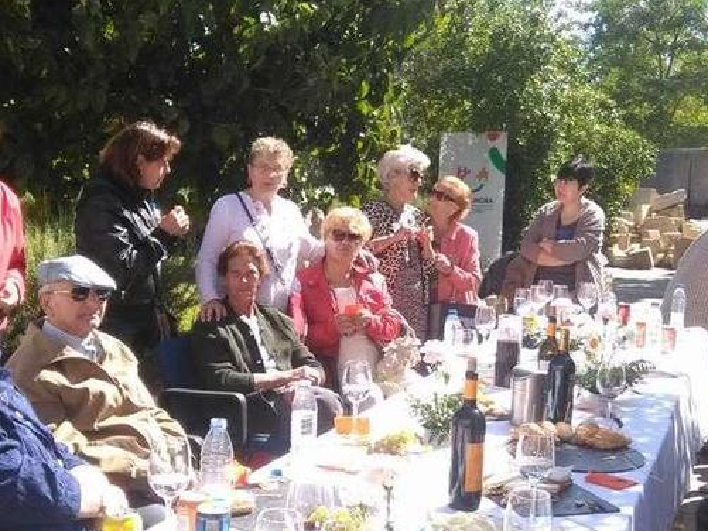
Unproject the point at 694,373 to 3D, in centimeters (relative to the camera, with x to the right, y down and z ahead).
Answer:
(163, 52, 504)

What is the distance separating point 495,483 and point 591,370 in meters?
1.46

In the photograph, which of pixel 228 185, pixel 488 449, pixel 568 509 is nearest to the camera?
pixel 568 509

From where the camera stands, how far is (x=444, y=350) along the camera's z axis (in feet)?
14.8

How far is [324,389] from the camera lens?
4.60 m

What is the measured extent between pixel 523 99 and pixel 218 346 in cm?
1008

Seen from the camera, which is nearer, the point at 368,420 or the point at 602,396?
the point at 368,420

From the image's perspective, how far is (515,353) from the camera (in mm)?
4350

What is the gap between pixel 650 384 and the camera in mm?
4454

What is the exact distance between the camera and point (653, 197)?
22.3m

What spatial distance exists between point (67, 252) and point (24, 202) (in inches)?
27.6

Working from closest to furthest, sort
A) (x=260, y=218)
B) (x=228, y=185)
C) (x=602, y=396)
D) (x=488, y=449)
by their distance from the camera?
(x=488, y=449)
(x=602, y=396)
(x=260, y=218)
(x=228, y=185)

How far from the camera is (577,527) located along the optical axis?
8.50 feet

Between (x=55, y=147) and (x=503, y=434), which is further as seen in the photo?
(x=55, y=147)

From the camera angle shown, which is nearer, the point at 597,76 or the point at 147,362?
the point at 147,362

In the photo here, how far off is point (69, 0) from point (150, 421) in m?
3.10

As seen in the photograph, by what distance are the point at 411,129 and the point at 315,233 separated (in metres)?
7.07

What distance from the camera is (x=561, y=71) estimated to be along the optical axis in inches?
571

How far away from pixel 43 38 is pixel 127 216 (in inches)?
56.9

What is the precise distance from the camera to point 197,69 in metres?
6.15

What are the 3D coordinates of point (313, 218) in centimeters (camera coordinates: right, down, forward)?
(-28, -32, 725)

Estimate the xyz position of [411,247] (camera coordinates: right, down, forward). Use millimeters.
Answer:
(317, -96, 5779)

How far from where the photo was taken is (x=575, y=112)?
14.7m
